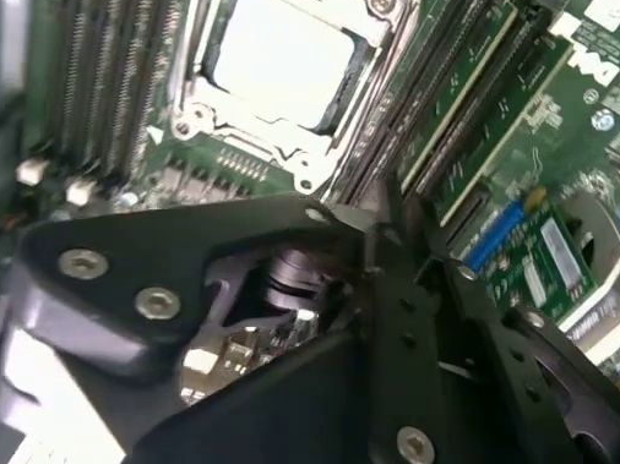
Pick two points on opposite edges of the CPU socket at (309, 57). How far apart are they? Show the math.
Physical size ≈ 6.9 cm
Endpoints: (204, 22), (386, 83)
Apparent size = √((386 − 204)² + (83 − 22)²) = 192 px
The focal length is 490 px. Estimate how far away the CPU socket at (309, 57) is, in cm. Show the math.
Distance from the camera = focal length × physical size / apparent size = 490 × 6.9 / 192 = 17.6 cm
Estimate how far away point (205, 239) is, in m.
0.087
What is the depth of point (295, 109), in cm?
18.7
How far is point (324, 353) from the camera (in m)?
0.081
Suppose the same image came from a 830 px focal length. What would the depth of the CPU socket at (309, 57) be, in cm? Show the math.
Distance from the camera = focal length × physical size / apparent size = 830 × 6.9 / 192 = 29.8 cm
